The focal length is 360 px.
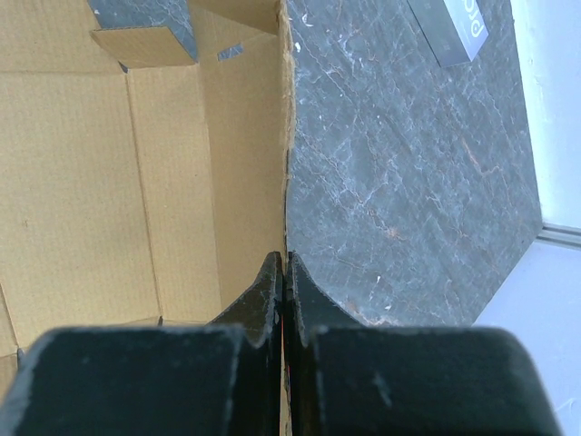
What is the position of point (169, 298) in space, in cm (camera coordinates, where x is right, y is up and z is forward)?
(-8.8, -5.8, 25.9)

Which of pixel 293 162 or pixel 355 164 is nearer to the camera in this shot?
pixel 293 162

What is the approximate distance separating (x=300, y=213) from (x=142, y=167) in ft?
0.508

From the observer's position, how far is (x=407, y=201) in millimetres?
425

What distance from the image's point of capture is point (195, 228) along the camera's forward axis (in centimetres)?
25.3

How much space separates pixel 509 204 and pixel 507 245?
0.072 meters

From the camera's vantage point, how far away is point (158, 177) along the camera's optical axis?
0.239 metres

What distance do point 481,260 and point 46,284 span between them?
56.1 centimetres

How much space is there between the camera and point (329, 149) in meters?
0.346

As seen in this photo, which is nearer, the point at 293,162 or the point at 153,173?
the point at 153,173

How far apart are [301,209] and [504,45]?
0.389 metres

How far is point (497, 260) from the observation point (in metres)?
0.579

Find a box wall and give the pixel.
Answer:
(245, 154)

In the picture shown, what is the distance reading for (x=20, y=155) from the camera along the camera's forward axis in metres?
0.206

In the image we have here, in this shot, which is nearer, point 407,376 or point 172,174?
point 407,376

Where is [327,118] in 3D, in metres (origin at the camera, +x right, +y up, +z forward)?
(0.037, 0.095, 0.339)

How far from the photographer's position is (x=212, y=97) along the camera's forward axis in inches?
8.97

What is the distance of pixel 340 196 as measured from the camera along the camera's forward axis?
1.199 ft
